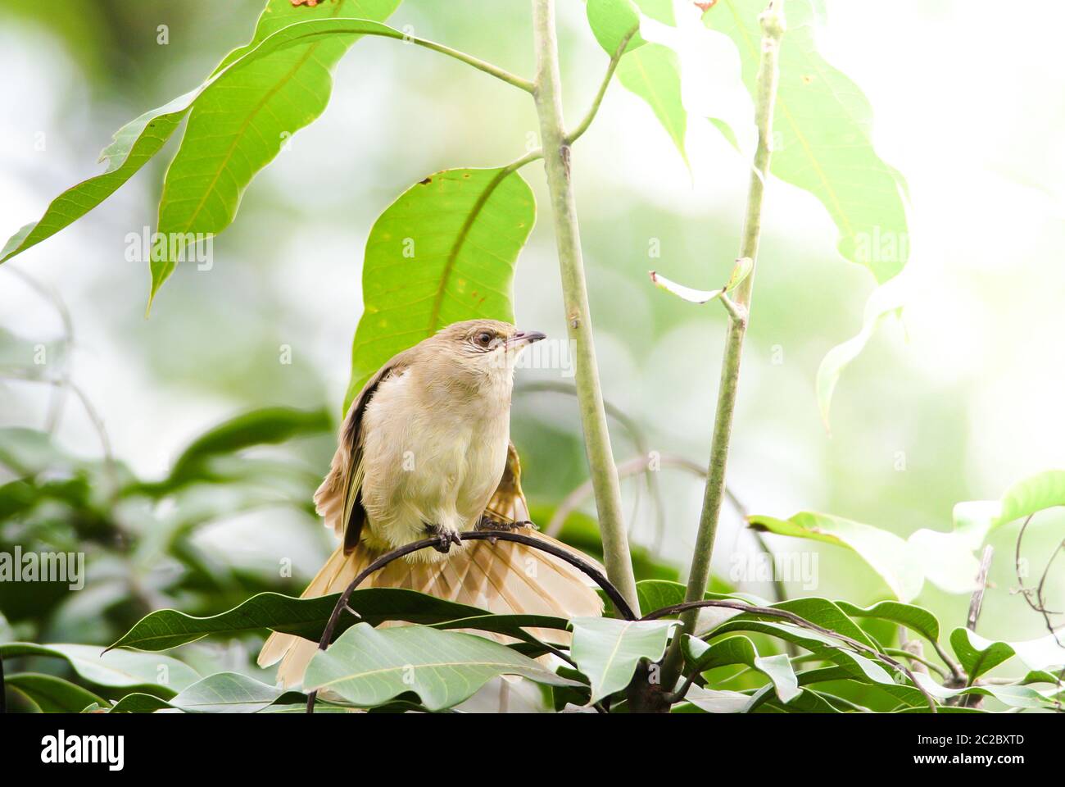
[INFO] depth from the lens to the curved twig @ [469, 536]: 52.1 centimetres
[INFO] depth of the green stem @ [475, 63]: 54.8 centimetres
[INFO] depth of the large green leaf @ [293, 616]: 51.8 centimetres
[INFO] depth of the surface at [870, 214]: 57.6 centimetres
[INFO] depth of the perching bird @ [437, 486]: 63.5 centimetres
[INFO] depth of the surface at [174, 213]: 57.5 centimetres
